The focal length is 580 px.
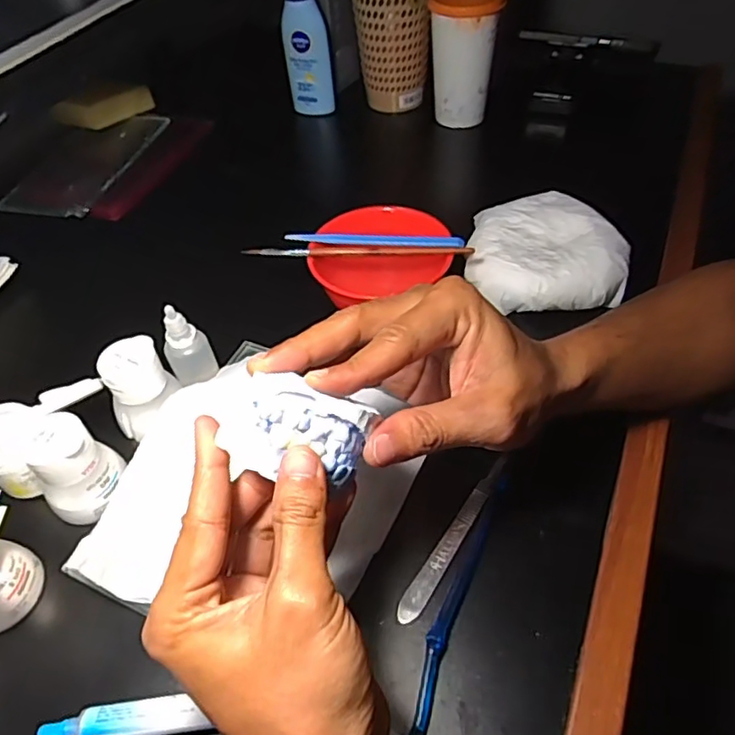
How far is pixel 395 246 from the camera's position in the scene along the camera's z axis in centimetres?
44.7

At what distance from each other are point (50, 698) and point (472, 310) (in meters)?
0.307

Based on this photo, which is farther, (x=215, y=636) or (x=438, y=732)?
(x=438, y=732)

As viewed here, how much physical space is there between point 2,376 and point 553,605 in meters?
0.485

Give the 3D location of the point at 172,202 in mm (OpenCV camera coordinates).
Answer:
(-210, -177, 630)

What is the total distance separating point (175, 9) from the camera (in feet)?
2.194

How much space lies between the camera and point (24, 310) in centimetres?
53.5

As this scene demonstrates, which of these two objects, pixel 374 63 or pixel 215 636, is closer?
pixel 215 636

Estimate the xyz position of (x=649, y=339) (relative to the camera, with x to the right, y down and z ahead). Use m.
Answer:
(0.162, -0.016, 0.336)

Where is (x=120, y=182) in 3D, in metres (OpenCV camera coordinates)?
(-0.263, -0.197, 0.623)

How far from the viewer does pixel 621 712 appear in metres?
0.278

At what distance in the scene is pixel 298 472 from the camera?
0.235 metres

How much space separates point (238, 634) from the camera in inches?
8.38

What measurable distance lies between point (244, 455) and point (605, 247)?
336mm

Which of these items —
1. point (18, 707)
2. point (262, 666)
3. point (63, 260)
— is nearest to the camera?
point (262, 666)

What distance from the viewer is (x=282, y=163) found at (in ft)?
2.184

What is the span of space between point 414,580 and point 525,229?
292mm

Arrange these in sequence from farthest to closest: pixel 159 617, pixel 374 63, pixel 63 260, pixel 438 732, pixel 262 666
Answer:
pixel 374 63 > pixel 63 260 > pixel 438 732 > pixel 159 617 > pixel 262 666

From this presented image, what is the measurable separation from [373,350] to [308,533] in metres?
0.082

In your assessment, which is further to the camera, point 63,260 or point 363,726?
point 63,260

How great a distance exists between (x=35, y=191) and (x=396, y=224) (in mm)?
401

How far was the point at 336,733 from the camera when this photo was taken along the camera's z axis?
0.199 meters

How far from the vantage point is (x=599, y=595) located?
316 millimetres
